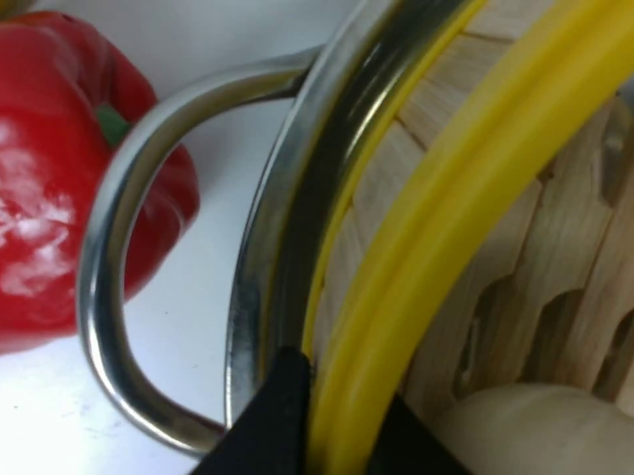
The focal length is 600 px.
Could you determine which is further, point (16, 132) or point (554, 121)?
point (16, 132)

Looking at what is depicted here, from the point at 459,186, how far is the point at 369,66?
55 millimetres

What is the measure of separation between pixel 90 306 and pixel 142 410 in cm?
2.1

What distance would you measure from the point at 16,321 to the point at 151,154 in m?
0.049

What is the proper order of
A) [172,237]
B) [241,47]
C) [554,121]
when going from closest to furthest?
[554,121] < [172,237] < [241,47]

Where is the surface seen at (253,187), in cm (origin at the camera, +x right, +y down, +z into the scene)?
(-1.9, -1.5, 17.8)

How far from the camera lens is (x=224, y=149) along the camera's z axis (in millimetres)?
176

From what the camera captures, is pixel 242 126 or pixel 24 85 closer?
pixel 24 85

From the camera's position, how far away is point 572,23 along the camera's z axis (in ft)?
0.202

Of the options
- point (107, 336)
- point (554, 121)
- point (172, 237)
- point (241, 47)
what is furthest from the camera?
point (241, 47)

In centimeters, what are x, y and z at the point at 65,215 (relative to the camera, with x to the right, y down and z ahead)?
(-5.1, -0.4, 12.0)

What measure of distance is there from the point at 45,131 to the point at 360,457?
88 millimetres

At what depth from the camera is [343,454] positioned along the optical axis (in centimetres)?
7.5

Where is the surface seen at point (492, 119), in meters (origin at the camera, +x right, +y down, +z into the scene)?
(0.019, -0.013, 0.065)

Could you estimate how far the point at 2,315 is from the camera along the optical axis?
12.6 centimetres

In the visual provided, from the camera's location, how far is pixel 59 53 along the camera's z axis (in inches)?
5.10

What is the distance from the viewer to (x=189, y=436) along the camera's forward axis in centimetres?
11.2

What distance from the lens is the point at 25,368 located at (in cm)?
17.6

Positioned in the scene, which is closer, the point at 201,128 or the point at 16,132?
the point at 16,132

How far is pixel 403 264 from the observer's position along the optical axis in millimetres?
69

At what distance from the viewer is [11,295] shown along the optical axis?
0.404ft

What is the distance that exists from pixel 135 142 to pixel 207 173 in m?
0.062
